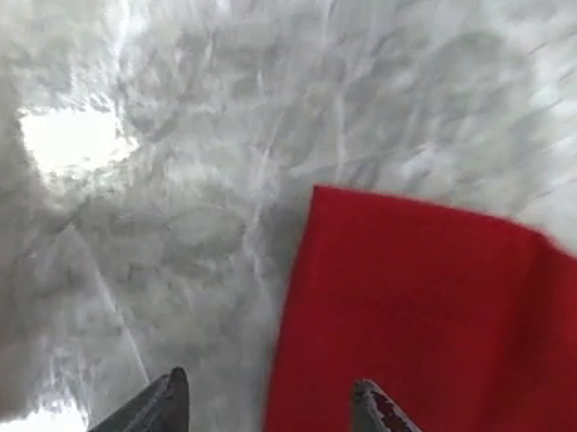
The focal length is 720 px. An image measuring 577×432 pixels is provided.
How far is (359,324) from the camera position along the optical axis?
16.7 centimetres

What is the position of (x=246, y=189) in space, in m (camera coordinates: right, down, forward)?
(-0.009, -0.006, 0.160)

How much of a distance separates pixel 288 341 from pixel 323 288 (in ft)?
0.049

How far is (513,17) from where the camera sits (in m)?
0.164

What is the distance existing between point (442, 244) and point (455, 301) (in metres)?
0.014

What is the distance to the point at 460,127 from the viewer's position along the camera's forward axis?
0.542ft

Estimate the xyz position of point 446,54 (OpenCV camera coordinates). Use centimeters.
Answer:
(3.5, -3.5, 16.3)

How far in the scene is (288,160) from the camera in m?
0.161

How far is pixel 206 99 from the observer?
157 mm

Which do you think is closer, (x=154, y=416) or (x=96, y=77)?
(x=154, y=416)

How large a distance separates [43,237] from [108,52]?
4.1 cm

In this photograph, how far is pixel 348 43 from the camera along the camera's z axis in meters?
0.160

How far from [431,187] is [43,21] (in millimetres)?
90

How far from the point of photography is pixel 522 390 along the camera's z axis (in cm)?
16.8

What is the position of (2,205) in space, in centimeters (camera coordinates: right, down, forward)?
(-6.0, -0.2, 15.3)

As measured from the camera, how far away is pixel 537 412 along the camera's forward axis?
16.5 centimetres

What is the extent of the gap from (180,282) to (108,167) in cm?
2.9

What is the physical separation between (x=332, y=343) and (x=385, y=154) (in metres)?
0.045

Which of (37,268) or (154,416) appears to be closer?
(154,416)

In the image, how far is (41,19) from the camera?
15.0cm
